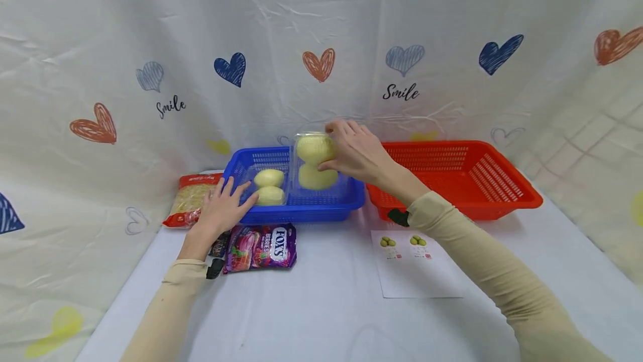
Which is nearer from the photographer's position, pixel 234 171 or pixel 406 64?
pixel 406 64

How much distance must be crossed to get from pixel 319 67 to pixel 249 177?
36.9cm

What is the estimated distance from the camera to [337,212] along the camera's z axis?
57.9cm

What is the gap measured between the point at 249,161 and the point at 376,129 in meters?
0.387

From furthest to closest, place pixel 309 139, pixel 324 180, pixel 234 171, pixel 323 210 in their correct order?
pixel 234 171 > pixel 323 210 > pixel 324 180 > pixel 309 139

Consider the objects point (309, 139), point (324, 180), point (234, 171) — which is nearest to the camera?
point (309, 139)

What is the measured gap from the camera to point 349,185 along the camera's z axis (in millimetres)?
546

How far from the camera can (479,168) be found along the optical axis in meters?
0.647

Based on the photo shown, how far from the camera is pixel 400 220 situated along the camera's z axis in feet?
1.385

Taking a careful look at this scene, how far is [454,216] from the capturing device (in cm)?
33.1

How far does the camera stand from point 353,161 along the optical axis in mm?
394

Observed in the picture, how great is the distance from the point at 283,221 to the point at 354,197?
7.40 inches

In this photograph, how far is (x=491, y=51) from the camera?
519 millimetres

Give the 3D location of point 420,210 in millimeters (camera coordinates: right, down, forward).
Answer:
(153, 47, 339)

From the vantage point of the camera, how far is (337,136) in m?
0.400

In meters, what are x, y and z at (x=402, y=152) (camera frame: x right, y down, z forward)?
(0.267, -0.095, 0.711)

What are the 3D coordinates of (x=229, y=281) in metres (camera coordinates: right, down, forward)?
(-0.178, 0.234, 0.497)

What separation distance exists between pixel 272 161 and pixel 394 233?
413 mm

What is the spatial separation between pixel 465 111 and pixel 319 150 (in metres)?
0.445

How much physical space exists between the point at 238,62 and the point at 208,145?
0.963 ft

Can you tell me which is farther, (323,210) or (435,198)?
(323,210)

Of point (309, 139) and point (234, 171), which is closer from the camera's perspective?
point (309, 139)

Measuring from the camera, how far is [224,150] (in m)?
0.751
